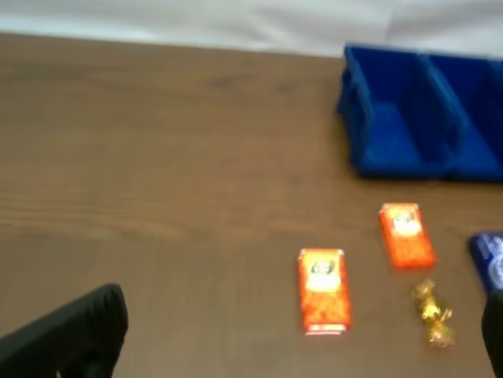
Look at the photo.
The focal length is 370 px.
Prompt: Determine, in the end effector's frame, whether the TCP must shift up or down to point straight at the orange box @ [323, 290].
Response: In the gripper's own frame, pointing straight at the orange box @ [323, 290] requires the gripper to move down.

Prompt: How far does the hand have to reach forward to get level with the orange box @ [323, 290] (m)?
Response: The remaining forward travel before the fingers are even with the orange box @ [323, 290] is 0.157 m.

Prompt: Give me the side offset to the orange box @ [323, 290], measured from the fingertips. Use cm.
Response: The left/right displacement of the orange box @ [323, 290] relative to the tool tip is 1.2 cm right.

